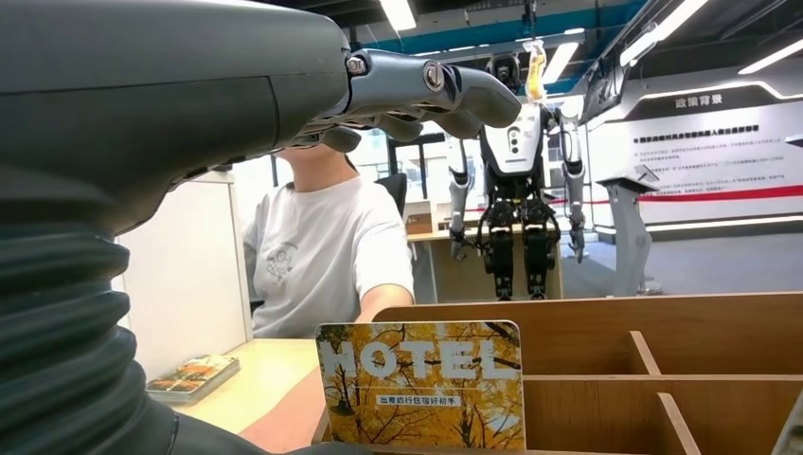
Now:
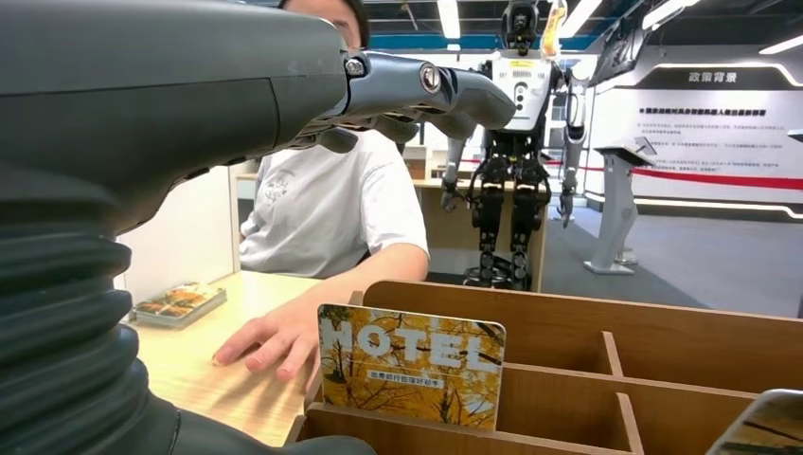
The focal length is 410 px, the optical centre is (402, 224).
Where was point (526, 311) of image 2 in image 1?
[544, 319]
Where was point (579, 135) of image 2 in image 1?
[578, 169]
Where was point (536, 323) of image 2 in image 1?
[556, 333]
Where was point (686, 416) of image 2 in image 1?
[742, 412]
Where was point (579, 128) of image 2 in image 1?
[577, 163]
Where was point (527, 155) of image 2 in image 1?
[530, 196]
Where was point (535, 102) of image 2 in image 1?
[529, 144]
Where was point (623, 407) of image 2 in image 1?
[668, 407]
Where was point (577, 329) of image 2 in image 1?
[601, 334]
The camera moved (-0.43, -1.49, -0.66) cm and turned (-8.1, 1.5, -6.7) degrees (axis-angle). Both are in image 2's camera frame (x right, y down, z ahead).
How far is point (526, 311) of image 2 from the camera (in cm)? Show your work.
Match in image 1: (544, 319)
Lens distortion: small
With the camera's turn undone = (544, 319) rotated by (8.1, -1.5, 6.7) degrees = (520, 274)
Disparity in y = 274 - 311 = -37 px
Pixels from centre = 274 - 224 = 50 px
Depth = (focal length × move down - pixels from centre × move ahead) / disparity = (410 × (-1.49) - 50 × (-0.66)) / (-37) = (-610.9 - (-33)) / (-37) = -577.9 / (-37) = 15.6 cm
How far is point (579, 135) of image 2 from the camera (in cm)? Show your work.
Match in image 1: (578, 169)
Lens distortion: small
With the camera's turn undone = (578, 169) rotated by (8.1, -1.5, 6.7) degrees = (578, 130)
Disparity in y = 130 - 135 = -5 px, too small to triangulate
Depth by eye ≈ 209.2 cm
